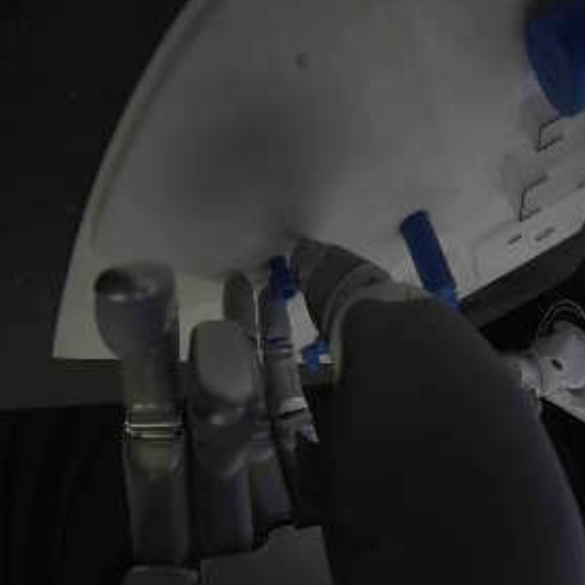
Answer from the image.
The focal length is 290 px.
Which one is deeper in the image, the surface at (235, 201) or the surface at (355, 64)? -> the surface at (235, 201)
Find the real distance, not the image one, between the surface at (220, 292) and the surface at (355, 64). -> 4.7 inches
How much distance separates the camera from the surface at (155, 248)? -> 4.0 inches
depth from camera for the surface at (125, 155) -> 3.0 inches
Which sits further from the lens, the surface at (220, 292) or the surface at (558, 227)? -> the surface at (558, 227)
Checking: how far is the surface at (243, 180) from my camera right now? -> 3.6 inches
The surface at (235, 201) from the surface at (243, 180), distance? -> 0.3 inches
